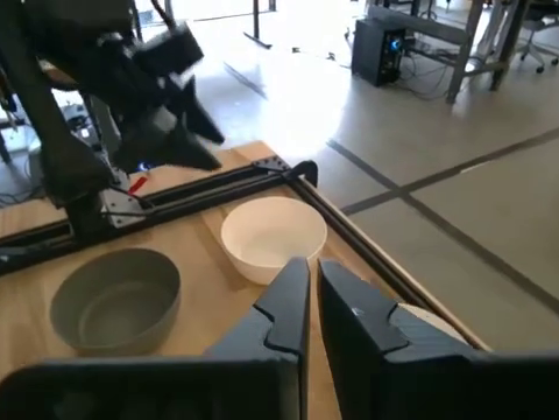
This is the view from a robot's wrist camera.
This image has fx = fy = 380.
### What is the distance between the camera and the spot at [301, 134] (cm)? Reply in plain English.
The spot at [301, 134] appears at a camera distance of 284.8 cm.

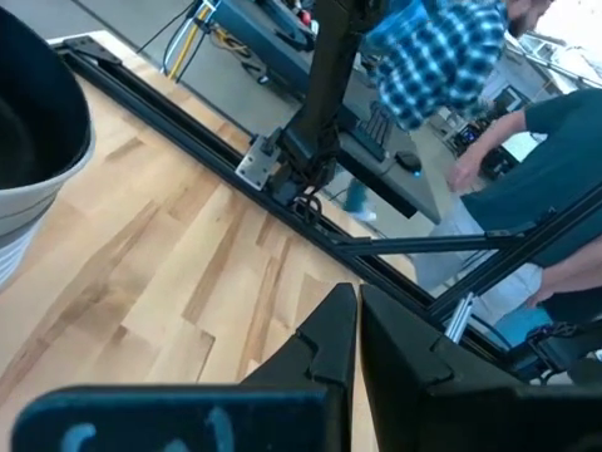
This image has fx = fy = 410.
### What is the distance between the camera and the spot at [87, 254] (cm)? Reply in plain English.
The spot at [87, 254] appears at a camera distance of 40.3 cm.

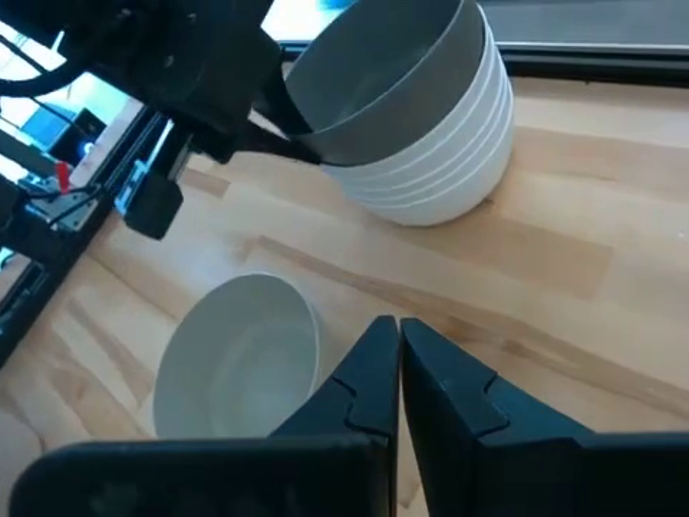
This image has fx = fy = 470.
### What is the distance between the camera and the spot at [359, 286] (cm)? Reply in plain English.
The spot at [359, 286] appears at a camera distance of 40.7 cm.

